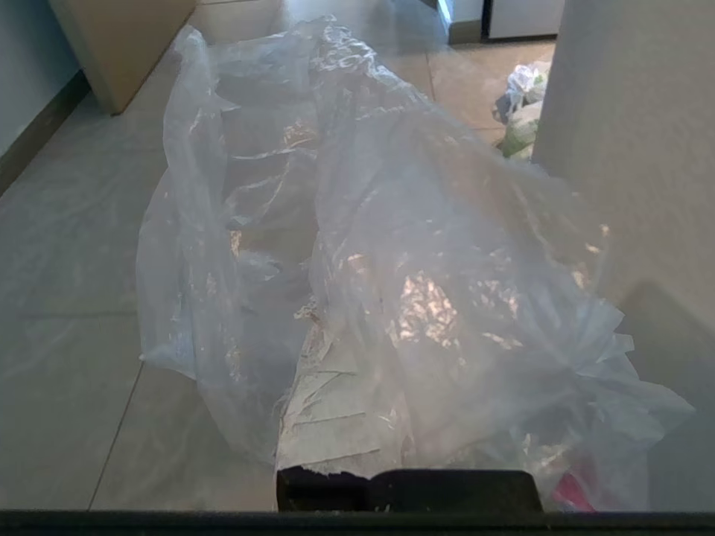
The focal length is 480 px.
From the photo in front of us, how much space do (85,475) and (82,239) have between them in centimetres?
60.6

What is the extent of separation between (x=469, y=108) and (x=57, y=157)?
1229 millimetres

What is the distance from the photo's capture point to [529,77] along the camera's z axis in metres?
1.299

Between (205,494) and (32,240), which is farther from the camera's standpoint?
(32,240)

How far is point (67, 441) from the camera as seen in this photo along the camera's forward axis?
77.4 centimetres

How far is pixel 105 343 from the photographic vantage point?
911 millimetres

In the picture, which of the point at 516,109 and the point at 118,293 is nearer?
the point at 118,293

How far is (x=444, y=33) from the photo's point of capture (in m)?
1.789

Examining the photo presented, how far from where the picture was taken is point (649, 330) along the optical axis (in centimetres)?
39.2

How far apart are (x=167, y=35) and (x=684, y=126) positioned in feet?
6.533

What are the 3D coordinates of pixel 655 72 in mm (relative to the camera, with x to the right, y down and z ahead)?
(225, -148, 369)

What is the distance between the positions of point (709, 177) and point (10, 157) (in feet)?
5.248

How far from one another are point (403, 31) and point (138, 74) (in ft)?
3.233

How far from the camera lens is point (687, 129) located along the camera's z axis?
1.096 feet

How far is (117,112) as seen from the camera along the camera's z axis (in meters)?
1.535

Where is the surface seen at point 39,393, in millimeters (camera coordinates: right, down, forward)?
(-578, 228, 841)

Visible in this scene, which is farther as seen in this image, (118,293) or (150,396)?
(118,293)

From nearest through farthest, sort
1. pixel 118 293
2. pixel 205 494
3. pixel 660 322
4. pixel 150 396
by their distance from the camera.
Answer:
pixel 660 322 → pixel 205 494 → pixel 150 396 → pixel 118 293

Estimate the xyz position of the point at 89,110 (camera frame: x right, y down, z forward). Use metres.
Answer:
(-0.910, -0.535, 1.587)

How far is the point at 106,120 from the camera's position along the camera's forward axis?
152.8 centimetres

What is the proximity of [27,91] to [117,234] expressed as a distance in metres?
0.675

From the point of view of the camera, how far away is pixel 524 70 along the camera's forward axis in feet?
4.343

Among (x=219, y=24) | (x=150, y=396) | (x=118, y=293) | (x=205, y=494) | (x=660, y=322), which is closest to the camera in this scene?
(x=660, y=322)
